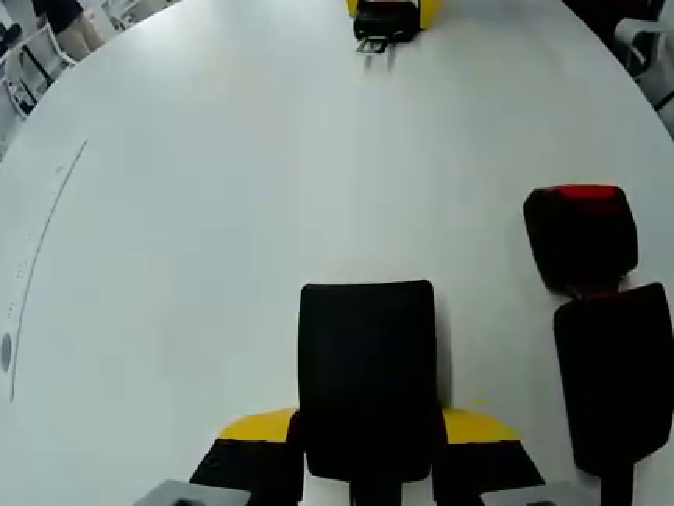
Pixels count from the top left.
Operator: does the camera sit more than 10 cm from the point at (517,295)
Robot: yes
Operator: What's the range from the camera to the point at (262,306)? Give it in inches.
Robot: 6.3 in
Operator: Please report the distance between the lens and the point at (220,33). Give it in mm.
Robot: 307 mm
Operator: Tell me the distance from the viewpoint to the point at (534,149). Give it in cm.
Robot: 16.5 cm
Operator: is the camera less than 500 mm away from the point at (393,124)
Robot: yes
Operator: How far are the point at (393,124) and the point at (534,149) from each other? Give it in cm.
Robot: 8.8 cm
